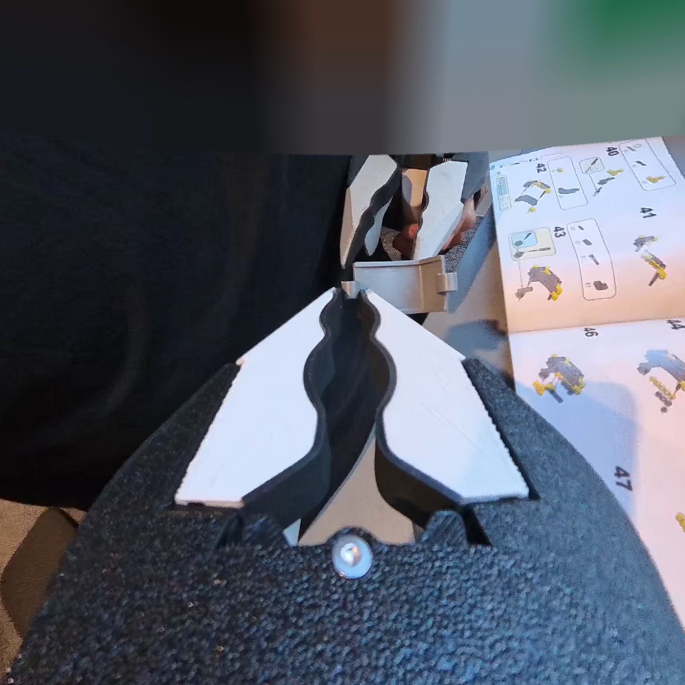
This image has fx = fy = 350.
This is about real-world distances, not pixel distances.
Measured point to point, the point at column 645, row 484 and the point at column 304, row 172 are 298 millimetres apart.
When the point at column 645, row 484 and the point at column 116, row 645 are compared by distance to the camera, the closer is the point at column 116, row 645.
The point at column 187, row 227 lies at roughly 207 millimetres from the camera.
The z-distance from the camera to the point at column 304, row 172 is 267 millimetres.
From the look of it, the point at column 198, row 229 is 213 millimetres from the camera.
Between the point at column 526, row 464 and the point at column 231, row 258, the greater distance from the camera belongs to the point at column 231, row 258.
